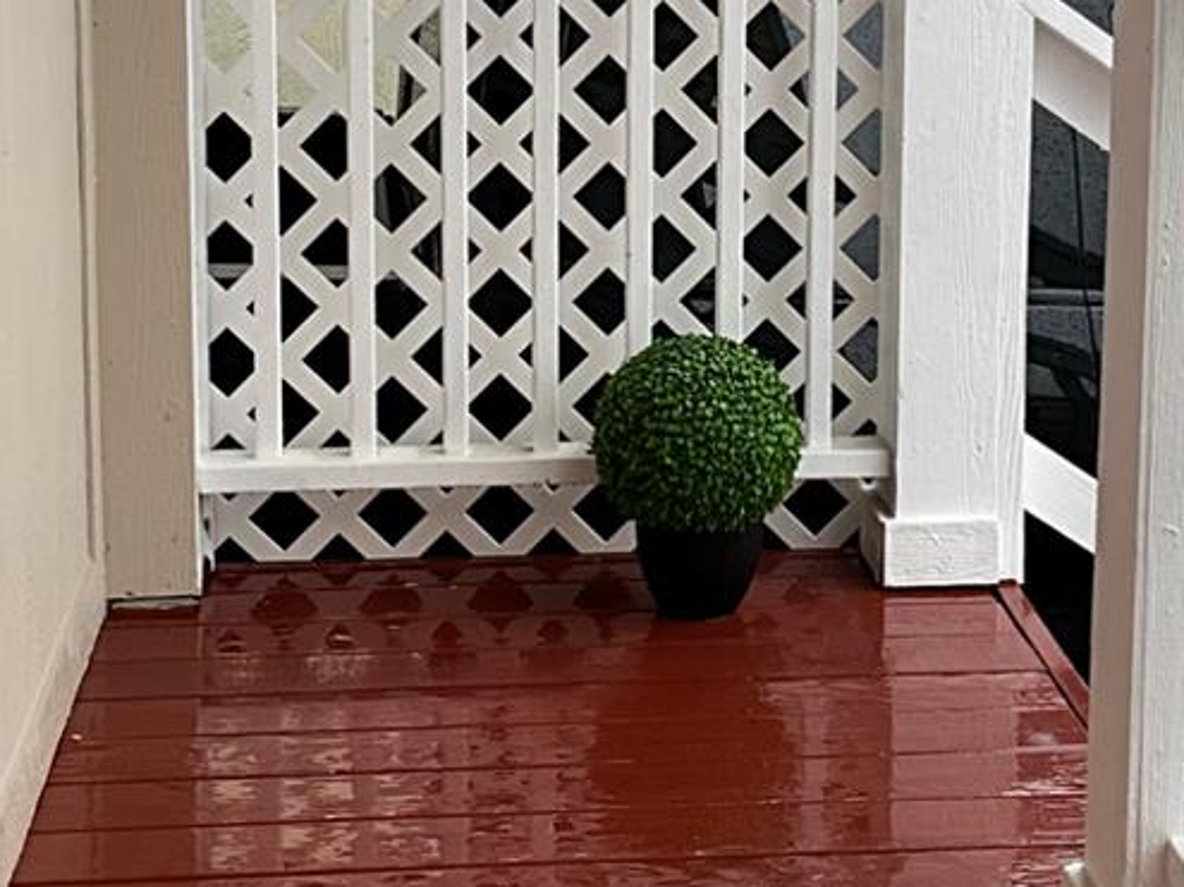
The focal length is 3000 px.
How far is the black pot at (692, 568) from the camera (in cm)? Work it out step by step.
Edges: (635, 539), (766, 539)
Physical size ≈ 17.7 cm
Size in pixels = 766 - 635 = 131 px
Depth = focal length × physical size / size in pixels = 3000 × 17.7 / 131 = 405.3 cm
